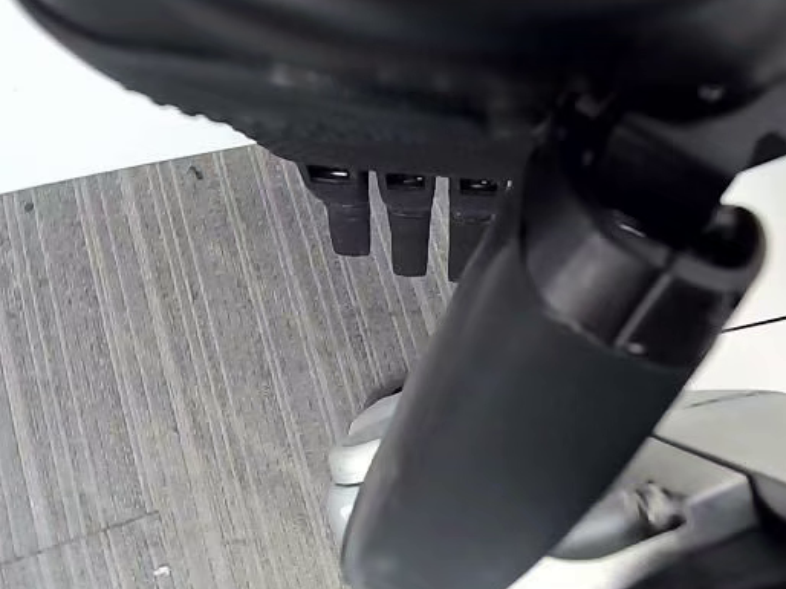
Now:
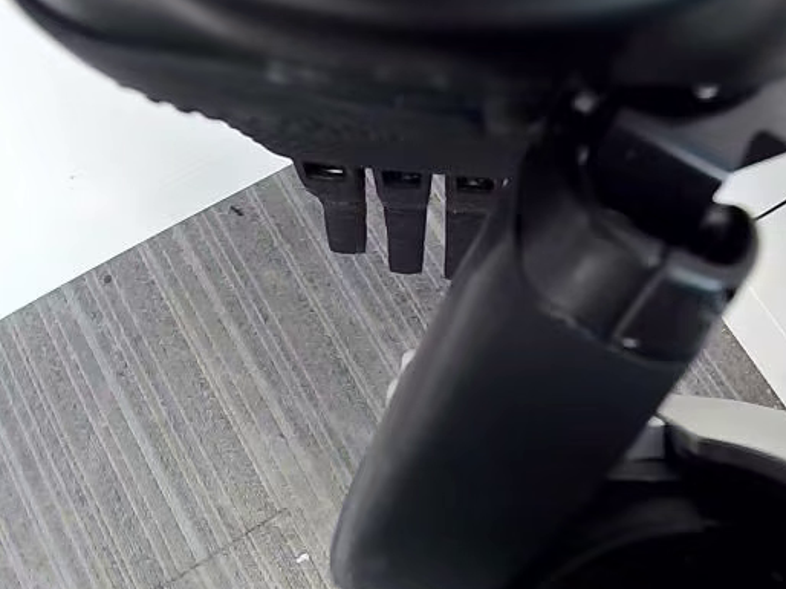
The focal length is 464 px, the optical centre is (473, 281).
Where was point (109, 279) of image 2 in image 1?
[30, 207]
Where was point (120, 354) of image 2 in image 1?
[17, 292]
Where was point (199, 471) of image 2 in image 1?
[70, 447]
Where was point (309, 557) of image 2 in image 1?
[169, 572]
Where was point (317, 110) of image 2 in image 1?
on the gripper
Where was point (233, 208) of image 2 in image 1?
[193, 169]
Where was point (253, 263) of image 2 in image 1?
[198, 233]
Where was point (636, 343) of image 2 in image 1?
on the gripper
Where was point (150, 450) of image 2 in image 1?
[21, 410]
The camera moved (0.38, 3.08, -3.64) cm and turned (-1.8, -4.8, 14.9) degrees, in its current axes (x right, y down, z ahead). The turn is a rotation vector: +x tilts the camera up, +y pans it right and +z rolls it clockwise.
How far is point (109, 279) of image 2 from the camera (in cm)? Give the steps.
Same point in image 1: (30, 207)
Lens distortion: small
Without the rotation = (30, 207) rotated by (1.8, 4.8, -14.9) degrees = (93, 302)
Disparity in y = 302 − 279 = 23 px
Pixels from centre = 302 − 281 = 21 px
Depth = (focal length × move down − pixels from centre × move ahead) / disparity = (464 × 3.08 − 21 × (-3.64)) / 23 = (1429.12 − (-76.44)) / 23 = 1505.56 / 23 = 65.5 cm
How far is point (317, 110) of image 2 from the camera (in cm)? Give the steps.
Same point in image 1: it moves with the camera, so can't triangulate
Depth ≈ 6.1 cm
